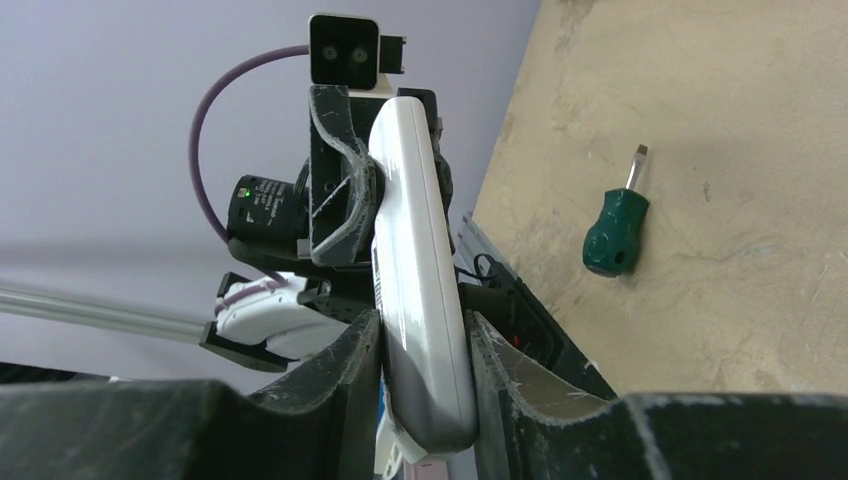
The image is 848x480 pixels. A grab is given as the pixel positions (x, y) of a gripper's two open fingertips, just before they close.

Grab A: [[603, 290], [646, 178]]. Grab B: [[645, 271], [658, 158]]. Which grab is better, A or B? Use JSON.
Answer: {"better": "A", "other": "slips"}

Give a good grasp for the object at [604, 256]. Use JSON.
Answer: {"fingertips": [[619, 290], [631, 184]]}

